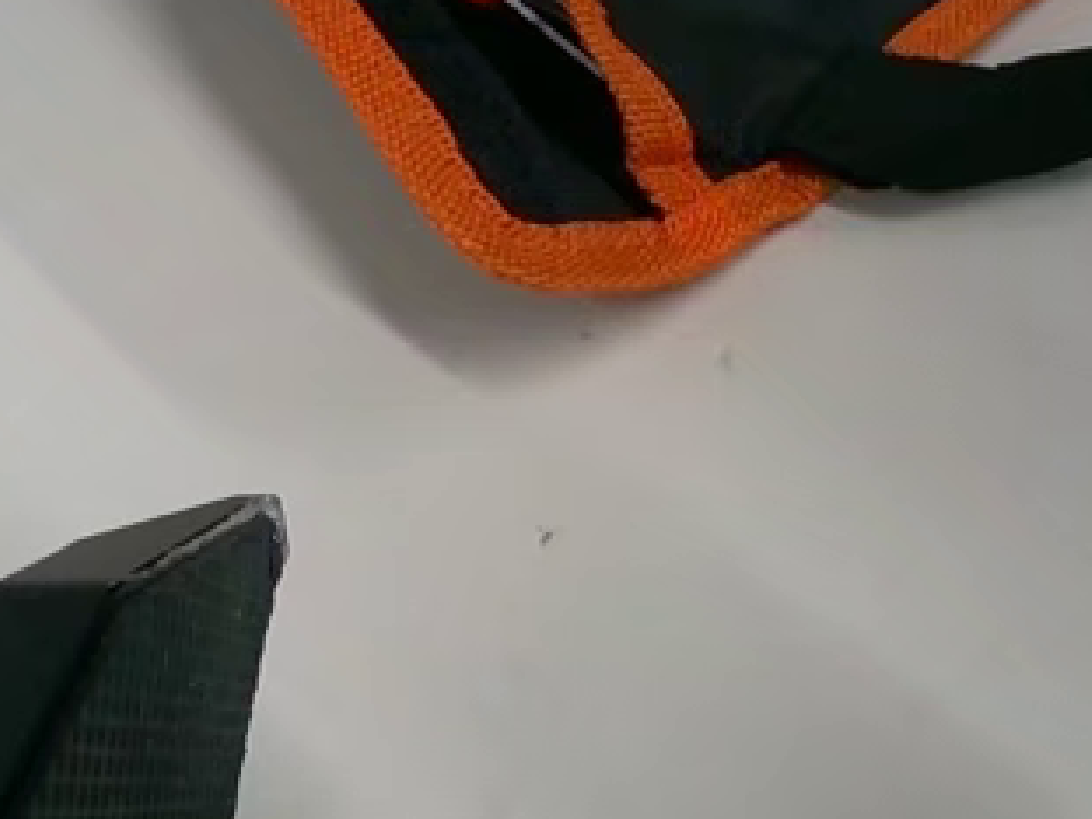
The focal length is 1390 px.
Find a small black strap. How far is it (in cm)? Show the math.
Position in the image: (925, 124)
Opposite edges: (985, 68), (988, 184)
Apparent span = sqrt((988 - 985)**2 + (184 - 68)**2) = 116 px
Actual span ~ 1.6 cm
Distance = focal length * actual span / apparent span = 1390 * 1.6 / 116 = 19.2 cm
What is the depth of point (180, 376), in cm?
17.0
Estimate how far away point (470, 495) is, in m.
0.161
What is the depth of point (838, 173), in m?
0.189
